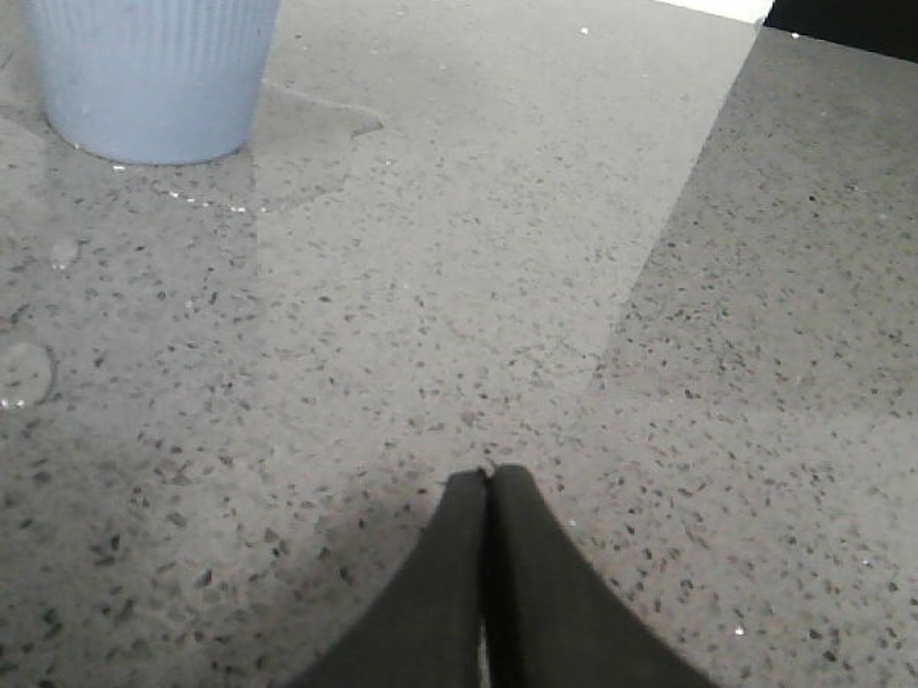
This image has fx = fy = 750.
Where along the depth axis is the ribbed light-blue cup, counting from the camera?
19.1 cm

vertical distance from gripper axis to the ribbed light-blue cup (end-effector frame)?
6.7 cm up

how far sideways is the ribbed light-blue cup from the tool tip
8.6 cm left

